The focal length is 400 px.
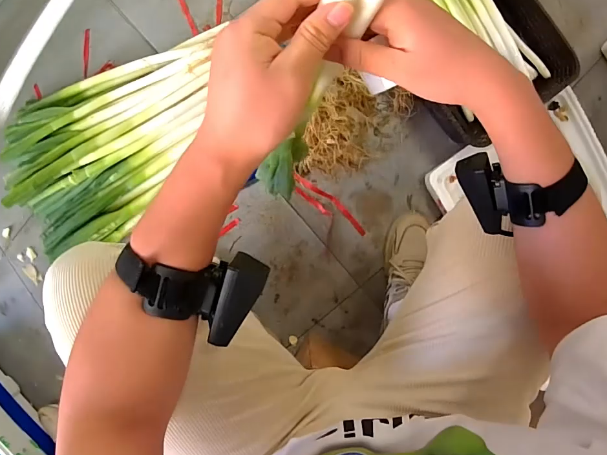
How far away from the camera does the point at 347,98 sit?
73.6 cm

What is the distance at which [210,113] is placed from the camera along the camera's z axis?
24.4cm

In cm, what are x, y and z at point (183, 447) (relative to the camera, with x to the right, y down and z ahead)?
(-12.6, 23.0, 35.9)

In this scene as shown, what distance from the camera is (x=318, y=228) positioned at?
2.606 ft

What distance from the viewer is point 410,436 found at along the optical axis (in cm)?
35.2

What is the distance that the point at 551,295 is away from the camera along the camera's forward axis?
0.930 feet

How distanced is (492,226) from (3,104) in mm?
1075

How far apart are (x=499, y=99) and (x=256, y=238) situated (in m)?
0.608

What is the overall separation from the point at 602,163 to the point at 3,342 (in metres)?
1.572

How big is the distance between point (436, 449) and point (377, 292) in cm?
52.8

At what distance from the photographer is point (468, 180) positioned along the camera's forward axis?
0.324m

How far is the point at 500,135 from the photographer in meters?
0.264

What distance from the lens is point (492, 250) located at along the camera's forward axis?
1.272ft

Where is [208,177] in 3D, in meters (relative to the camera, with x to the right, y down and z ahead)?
(-0.060, -0.031, 0.245)

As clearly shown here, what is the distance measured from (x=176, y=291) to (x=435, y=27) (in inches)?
9.86

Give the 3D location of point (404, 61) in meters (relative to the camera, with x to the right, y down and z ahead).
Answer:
(0.068, -0.112, 0.247)

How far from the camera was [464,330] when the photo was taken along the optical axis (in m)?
0.395

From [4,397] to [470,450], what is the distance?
972mm
